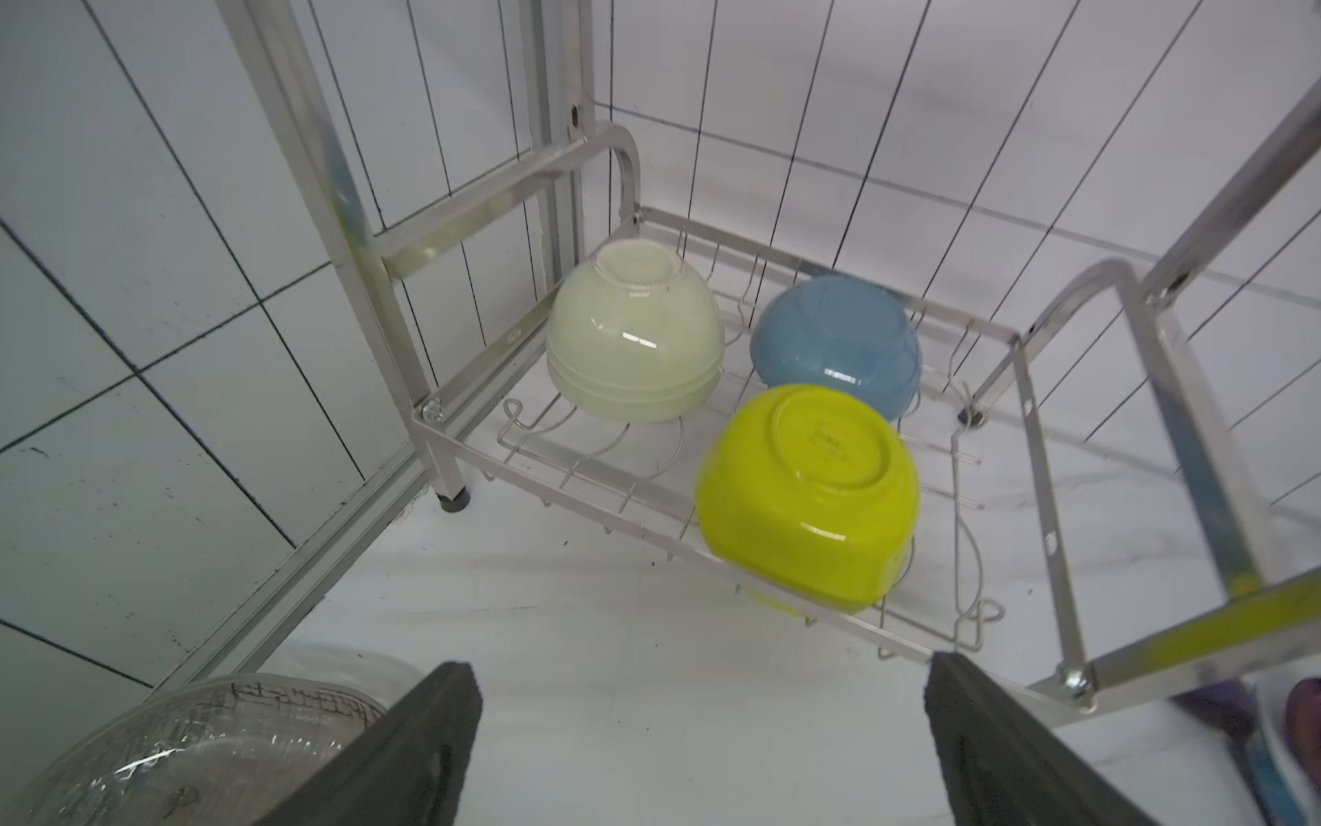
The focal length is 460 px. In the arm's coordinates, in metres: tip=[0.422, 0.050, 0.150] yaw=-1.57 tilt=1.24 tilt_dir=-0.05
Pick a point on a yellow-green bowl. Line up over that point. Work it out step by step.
Yellow-green bowl: at (807, 493)
Going straight down, the gripper lands at: (626, 784)
Offset right in the picture ≈ 0.063 m
Offset up in the picture ≈ 0.082 m
Picture right, in the arm's axes = (cos(yaw), sin(yaw)) = (cos(-1.57), sin(-1.57)) = (0.001, -1.000)
Picture up, in the arm's axes = (-sin(yaw), cos(yaw)) = (1.000, 0.001)
Move = offset right × picture right + offset up × picture up = 0.063 × (0.001, -1.000) + 0.082 × (1.000, 0.001) = (0.082, -0.063) m
Goal = tip + move = (0.422, 0.050) + (0.082, -0.063) = (0.504, -0.013) m
Length of the move = √(0.082² + (-0.063)²) = 0.103 m
Lined up to begin with (within 0.02 m)? 0.103 ≥ 0.02, so no
